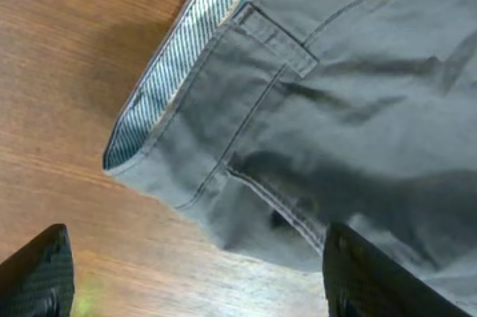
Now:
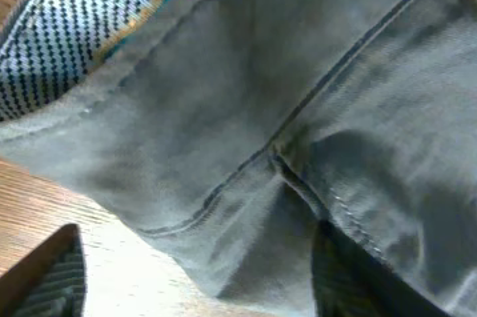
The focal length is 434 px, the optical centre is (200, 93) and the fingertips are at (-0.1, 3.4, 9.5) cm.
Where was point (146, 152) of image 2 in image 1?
[167, 171]
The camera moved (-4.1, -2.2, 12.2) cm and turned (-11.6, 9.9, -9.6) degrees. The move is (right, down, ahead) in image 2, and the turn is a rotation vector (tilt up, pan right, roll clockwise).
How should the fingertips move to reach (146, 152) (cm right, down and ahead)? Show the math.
Same point in image 1: (167, 171)
Lens distortion: small
Corrected for the turn = (167, 171) rotated by (11.6, -9.9, 9.6) degrees = (85, 70)
Shift in y = 70 - 152 = -82 px
Pixels from centre = 70 - 93 = -23 px
Depth = (focal length * move down - pixels from centre * move ahead) / shift = (434 * (-2.2) - (-23) * 12.2) / (-82) = (-954.8 - (-280.6)) / (-82) = -674.2 / (-82) = 8.2 cm
Right of the camera = (x - centre x) * depth / focal length = (146 - 200) * 8.2 / 434 = -1.0 cm
Down from the camera = (y - centre y) * depth / focal length = (152 - 93) * 8.2 / 434 = 1.1 cm
Offset = (right, down, depth) - fingertips = (-1.0, 1.1, 8.2) - (-0.1, 3.4, 9.5) = (-0.9, -2.3, -1.3) cm
Between the fingers? no
